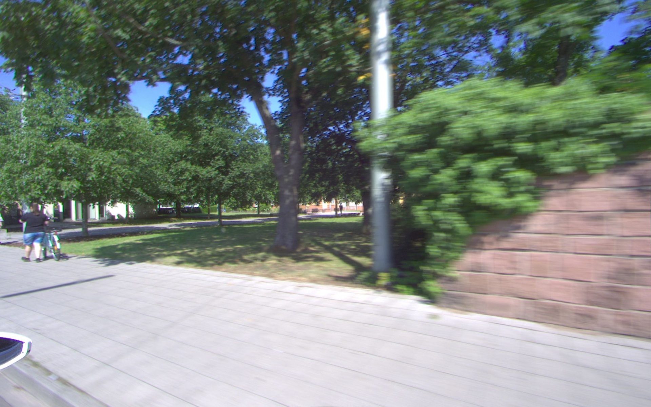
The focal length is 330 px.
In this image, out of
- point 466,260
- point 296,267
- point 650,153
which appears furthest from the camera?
point 296,267

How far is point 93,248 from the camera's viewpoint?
11264 mm

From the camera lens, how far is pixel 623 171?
3080 millimetres

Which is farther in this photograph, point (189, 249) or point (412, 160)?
point (189, 249)

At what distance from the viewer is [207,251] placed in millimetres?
9830

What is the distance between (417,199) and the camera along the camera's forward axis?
3.92m

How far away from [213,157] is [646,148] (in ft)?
76.2

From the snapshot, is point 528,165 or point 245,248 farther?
point 245,248

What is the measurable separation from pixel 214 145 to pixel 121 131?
6.31 m

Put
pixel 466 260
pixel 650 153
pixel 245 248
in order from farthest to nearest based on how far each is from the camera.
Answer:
pixel 245 248 > pixel 466 260 > pixel 650 153

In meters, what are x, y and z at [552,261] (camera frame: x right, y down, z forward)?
(2.31, 0.51, 3.39)

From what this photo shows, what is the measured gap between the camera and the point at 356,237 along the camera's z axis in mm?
5651

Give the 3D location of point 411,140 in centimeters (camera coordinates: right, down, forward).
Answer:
(93, -72, 361)

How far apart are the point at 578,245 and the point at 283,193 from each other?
7.46 metres

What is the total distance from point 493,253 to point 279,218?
263 inches

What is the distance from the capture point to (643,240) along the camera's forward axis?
3.03 m

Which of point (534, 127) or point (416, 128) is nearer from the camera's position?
point (534, 127)

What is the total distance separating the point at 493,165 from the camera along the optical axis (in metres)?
3.54

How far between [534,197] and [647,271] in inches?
42.9

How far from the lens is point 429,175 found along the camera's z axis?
361 centimetres

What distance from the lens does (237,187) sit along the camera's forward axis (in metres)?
23.9

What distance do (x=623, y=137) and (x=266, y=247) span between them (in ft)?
25.7

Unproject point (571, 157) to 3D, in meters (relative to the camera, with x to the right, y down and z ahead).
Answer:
(2.40, -0.49, 3.25)
